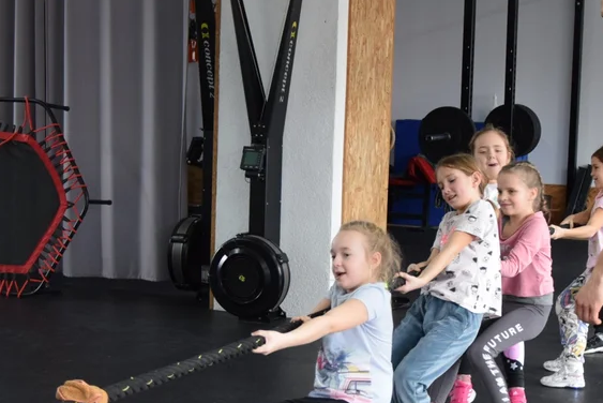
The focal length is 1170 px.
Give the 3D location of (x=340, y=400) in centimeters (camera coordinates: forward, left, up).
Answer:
(287, -10, -49)

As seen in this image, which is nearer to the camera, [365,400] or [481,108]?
[365,400]

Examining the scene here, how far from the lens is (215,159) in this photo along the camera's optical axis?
6067mm

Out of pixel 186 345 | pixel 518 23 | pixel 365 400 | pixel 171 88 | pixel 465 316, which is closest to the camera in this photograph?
pixel 365 400

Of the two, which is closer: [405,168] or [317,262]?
[317,262]

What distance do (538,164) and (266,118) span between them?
5141mm

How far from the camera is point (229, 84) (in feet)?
19.6

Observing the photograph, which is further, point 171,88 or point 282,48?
point 171,88

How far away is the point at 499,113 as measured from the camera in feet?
27.9

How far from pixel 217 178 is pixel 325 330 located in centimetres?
339

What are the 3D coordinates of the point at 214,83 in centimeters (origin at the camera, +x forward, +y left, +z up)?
(609, 45, 61)

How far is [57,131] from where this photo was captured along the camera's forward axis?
6.45 metres

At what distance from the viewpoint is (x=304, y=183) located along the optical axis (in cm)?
583

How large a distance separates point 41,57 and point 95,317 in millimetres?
1957

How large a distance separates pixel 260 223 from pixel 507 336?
213cm

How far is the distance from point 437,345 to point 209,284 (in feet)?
8.59

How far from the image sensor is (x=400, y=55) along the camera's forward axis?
35.4ft

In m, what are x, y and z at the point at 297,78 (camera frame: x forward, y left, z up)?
(5.82, 0.02, 0.61)

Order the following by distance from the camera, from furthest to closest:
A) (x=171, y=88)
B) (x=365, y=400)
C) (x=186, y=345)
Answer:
(x=171, y=88) → (x=186, y=345) → (x=365, y=400)

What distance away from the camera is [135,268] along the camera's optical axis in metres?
6.95

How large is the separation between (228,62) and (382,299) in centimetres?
326

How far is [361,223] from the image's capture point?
296 centimetres

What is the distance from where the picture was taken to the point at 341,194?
5830 millimetres
